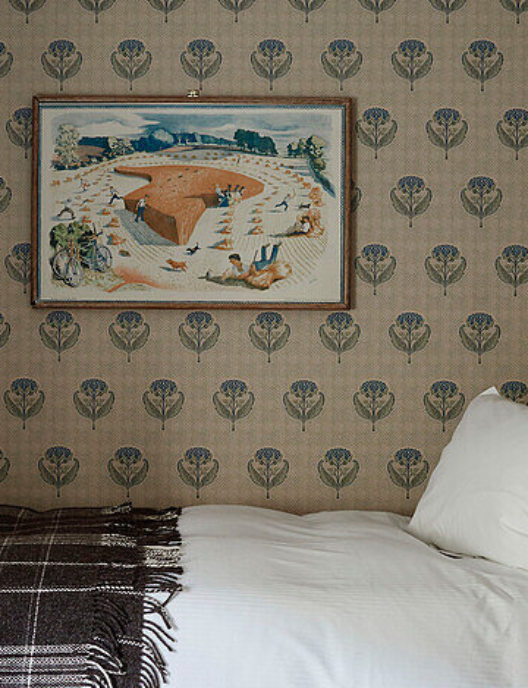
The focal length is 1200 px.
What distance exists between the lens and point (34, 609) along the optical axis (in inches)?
91.6

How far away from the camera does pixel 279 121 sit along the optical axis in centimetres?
364

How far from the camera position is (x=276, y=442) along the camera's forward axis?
11.8 ft

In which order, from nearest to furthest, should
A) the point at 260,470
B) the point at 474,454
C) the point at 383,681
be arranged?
the point at 383,681
the point at 474,454
the point at 260,470

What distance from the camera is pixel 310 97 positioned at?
365 centimetres

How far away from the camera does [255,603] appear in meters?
2.29

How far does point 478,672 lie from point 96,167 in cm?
201

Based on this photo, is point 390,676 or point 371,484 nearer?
point 390,676

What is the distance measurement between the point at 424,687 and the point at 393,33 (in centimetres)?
216

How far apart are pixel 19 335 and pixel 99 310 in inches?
9.9

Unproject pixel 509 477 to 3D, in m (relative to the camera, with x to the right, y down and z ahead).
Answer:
(0.54, 0.30, 2.65)

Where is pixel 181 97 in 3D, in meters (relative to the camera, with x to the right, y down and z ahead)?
(-0.25, -0.73, 3.64)

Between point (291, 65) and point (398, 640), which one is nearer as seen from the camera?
point (398, 640)

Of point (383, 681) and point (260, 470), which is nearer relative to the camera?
point (383, 681)

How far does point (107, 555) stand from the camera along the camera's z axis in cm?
253

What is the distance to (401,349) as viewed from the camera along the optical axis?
3642 millimetres

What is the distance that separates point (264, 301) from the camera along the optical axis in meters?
3.60

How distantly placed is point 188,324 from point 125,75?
2.51 ft

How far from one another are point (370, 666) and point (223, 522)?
2.71ft

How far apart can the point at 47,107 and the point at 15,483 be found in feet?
3.69

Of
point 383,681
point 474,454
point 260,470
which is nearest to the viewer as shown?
point 383,681

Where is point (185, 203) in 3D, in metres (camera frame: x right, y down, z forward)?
(-0.23, -0.41, 3.61)

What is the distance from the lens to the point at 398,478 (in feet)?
11.9
